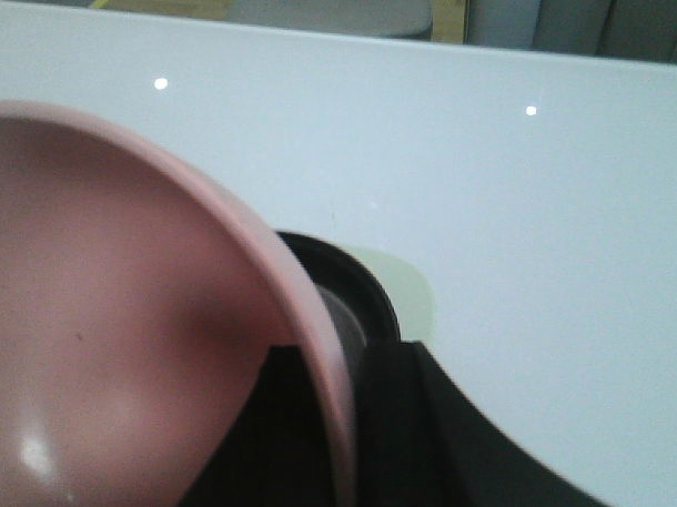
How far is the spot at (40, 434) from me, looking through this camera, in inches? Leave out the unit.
6.1
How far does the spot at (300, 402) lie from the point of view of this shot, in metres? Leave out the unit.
0.097
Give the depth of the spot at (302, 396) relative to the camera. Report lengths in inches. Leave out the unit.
3.9
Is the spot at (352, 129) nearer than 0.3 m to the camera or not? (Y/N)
N
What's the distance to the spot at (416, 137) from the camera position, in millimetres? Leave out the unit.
486
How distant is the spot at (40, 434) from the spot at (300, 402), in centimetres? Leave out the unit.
9.9
